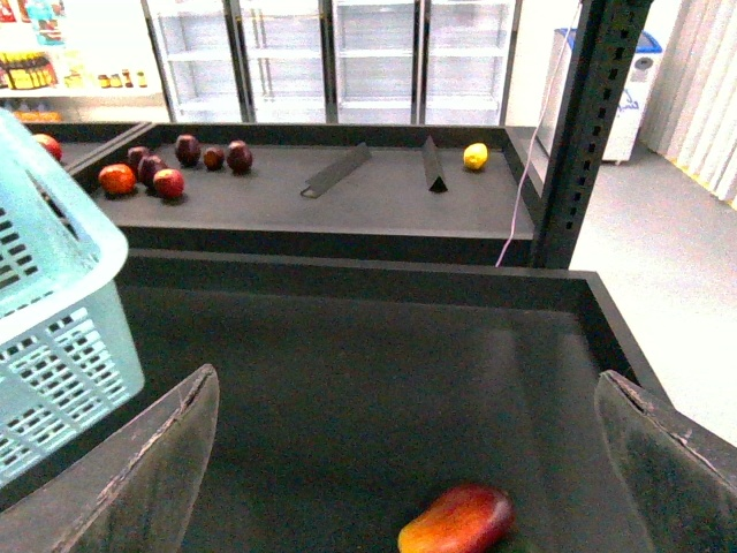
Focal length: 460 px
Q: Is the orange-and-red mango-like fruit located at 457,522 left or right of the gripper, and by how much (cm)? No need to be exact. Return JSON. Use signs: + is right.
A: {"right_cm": 8}
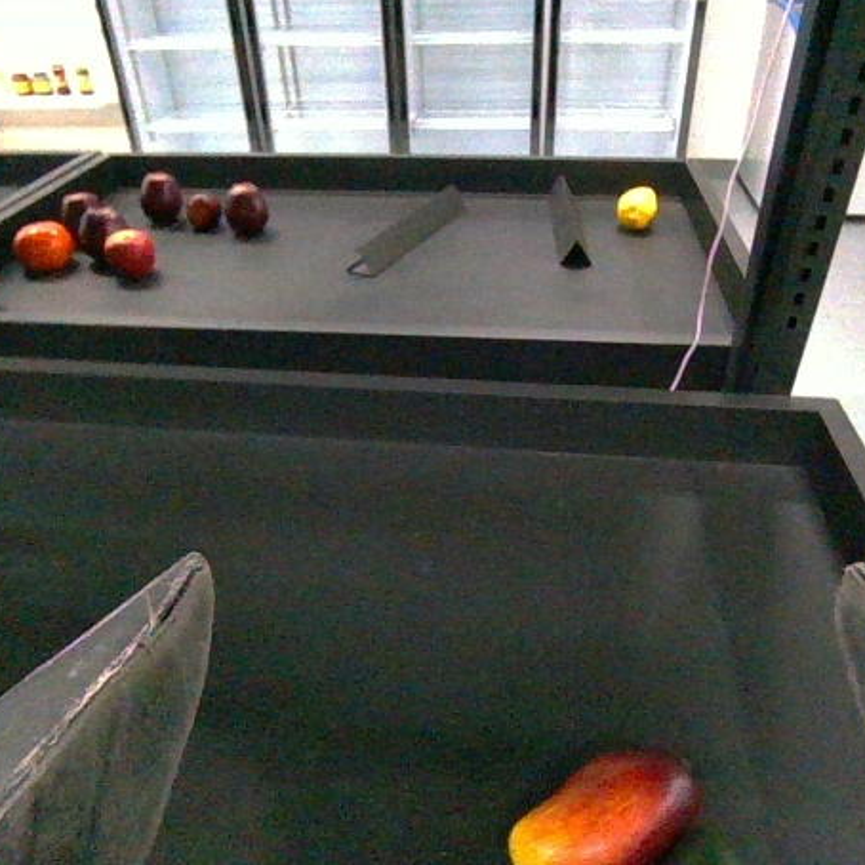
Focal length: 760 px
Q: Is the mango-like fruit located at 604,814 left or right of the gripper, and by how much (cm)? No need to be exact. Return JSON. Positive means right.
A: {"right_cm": 7}
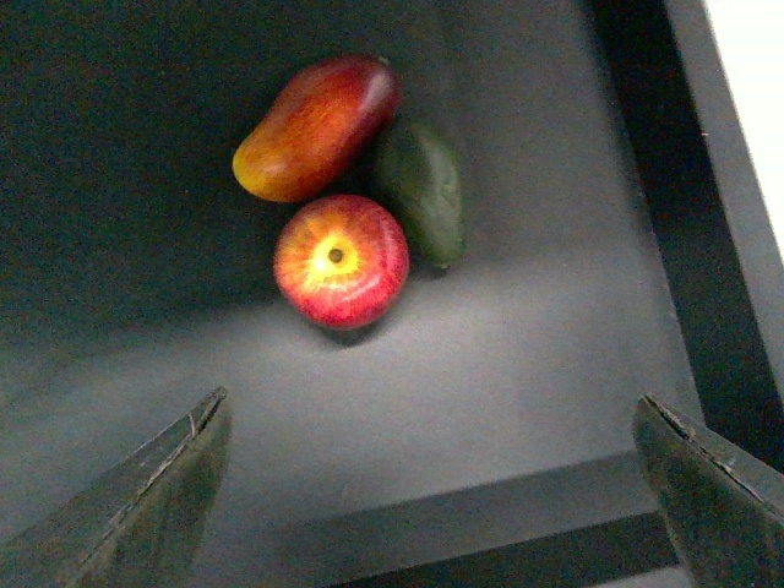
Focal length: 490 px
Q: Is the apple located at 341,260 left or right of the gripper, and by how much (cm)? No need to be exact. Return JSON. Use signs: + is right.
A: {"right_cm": -4}
